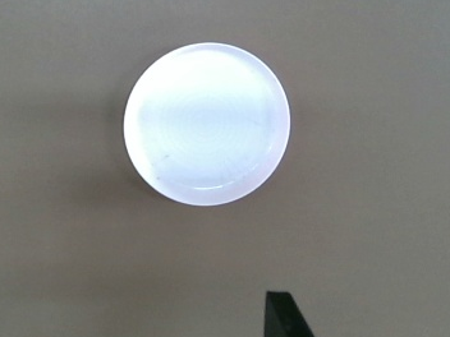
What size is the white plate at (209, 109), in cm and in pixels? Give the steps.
True span ≈ 18.5 cm
Edges: (124, 124), (289, 124)
Span in pixels = 289 − 124 = 165 px
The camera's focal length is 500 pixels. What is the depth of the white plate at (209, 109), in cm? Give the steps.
Distance = focal length × true span / span in pixels = 500 × 18.5 / 165 = 56.1 cm
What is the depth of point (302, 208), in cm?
59.1
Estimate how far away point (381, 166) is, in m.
0.585
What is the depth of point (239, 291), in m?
0.608
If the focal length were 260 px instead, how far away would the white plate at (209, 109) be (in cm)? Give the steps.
Distance = focal length × true span / span in pixels = 260 × 18.5 / 165 = 29.2 cm
